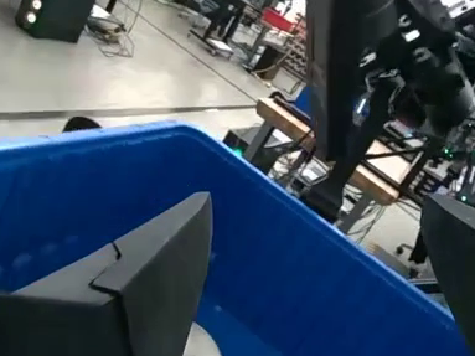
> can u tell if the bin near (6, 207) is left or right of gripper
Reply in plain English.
Relative to the gripper, the bin near (6, 207) is on the left.
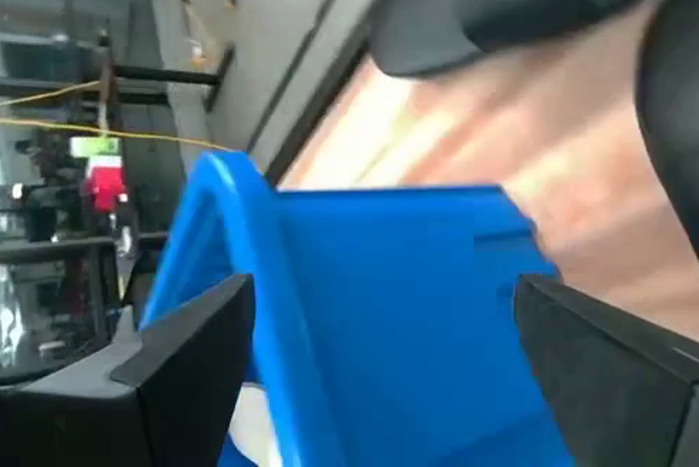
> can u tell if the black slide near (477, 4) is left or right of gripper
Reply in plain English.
Relative to the gripper, the black slide near (477, 4) is on the right.
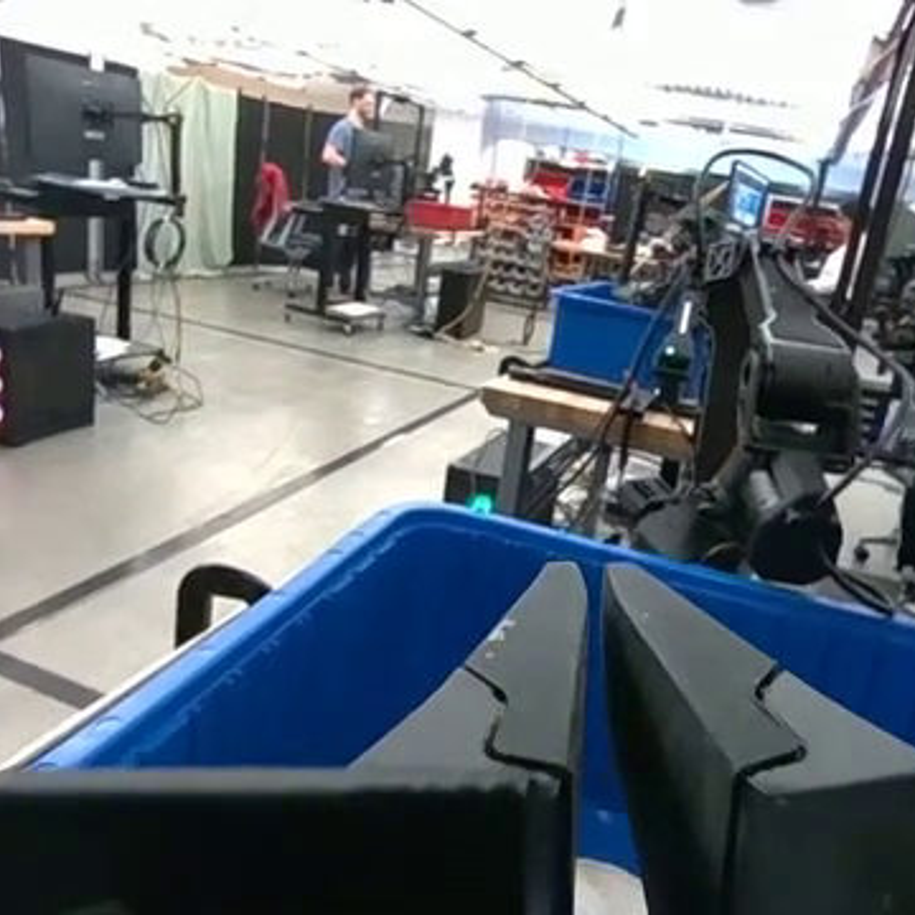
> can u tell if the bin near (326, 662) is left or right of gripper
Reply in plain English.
Relative to the gripper, the bin near (326, 662) is on the left.
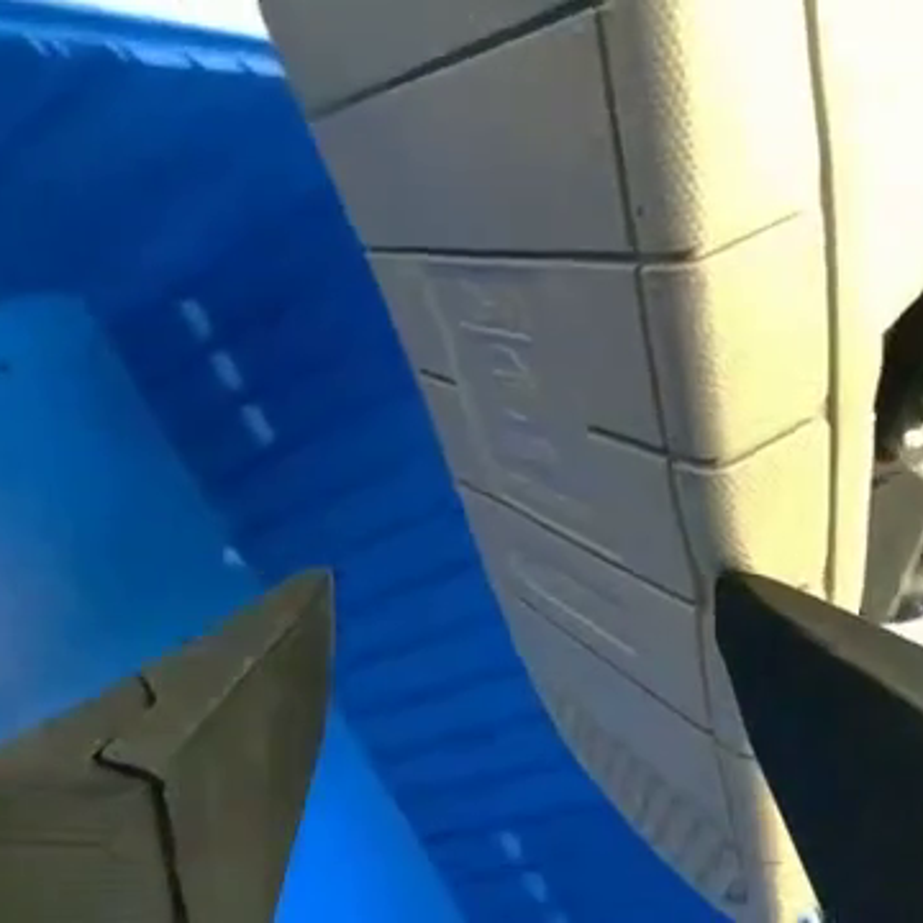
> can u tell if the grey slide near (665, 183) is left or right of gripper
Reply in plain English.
Relative to the gripper, the grey slide near (665, 183) is on the right.
